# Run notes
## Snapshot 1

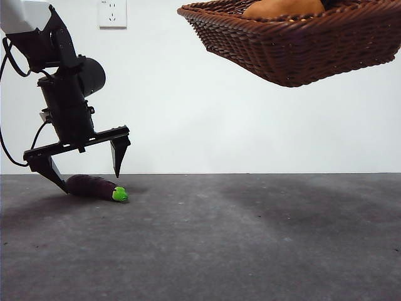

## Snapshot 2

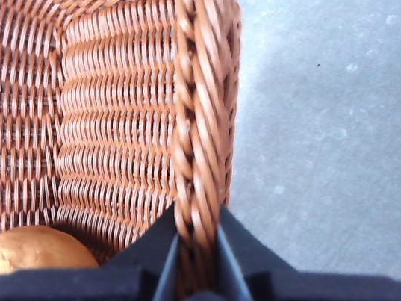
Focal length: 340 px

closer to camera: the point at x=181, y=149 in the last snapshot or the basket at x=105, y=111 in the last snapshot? I'd say the point at x=181, y=149 in the last snapshot.
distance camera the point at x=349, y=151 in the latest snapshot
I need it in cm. The depth is 39.0 cm.
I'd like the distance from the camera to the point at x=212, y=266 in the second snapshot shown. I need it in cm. Close to 9.6 cm.
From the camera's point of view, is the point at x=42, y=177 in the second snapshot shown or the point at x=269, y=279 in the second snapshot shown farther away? That would be the point at x=42, y=177 in the second snapshot shown.
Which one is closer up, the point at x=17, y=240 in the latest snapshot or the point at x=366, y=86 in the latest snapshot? The point at x=17, y=240 in the latest snapshot is closest.
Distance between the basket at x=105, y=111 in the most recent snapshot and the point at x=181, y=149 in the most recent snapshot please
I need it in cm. Around 11.8 cm.
